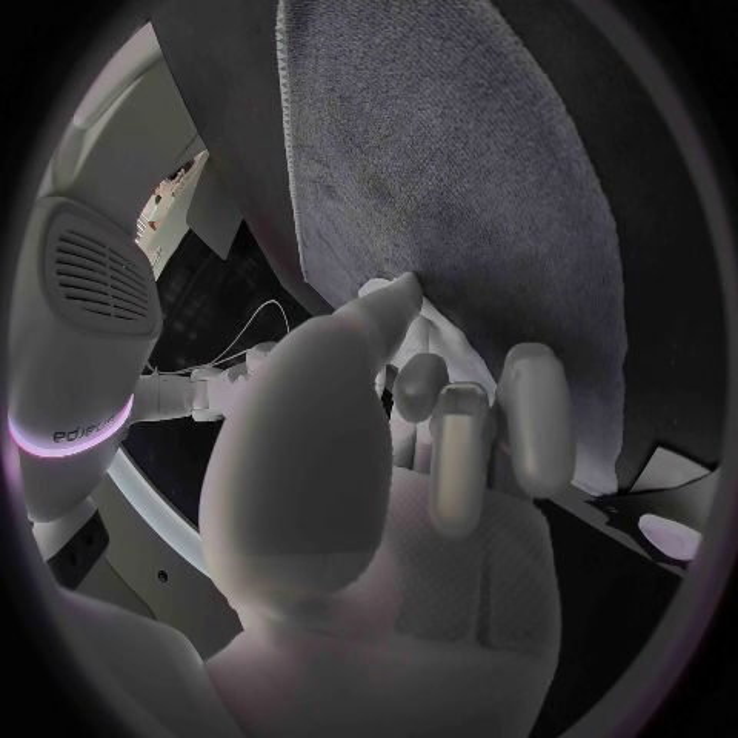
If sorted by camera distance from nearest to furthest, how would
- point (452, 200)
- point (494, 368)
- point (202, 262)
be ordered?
point (452, 200)
point (494, 368)
point (202, 262)

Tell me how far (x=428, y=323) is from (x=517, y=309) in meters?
0.073

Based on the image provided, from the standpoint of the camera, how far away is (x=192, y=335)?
1.029 metres

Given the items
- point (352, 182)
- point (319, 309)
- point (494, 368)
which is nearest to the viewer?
point (352, 182)

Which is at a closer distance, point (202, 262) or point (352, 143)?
point (352, 143)

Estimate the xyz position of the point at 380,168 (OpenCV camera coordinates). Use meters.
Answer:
(0.004, -0.065, 0.067)

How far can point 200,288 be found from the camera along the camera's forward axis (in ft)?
3.393

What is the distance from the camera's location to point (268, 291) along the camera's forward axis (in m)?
1.127

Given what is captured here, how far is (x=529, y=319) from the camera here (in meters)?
0.070

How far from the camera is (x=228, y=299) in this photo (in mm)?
1076

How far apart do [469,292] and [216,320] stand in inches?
55.89

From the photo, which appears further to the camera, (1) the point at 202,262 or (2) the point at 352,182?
(1) the point at 202,262

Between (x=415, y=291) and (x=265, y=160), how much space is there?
138 millimetres

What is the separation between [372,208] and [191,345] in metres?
1.482

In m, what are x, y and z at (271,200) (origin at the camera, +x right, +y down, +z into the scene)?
(-0.095, -0.132, 0.160)

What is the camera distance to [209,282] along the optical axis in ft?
3.429

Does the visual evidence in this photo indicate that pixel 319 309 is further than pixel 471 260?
Yes

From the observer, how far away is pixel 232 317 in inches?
42.86

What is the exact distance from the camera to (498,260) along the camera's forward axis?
0.207 feet

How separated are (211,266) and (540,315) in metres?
1.557

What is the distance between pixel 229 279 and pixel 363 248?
1.348m

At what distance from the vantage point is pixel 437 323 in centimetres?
13.5

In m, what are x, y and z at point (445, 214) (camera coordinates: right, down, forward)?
(0.028, -0.047, 0.066)
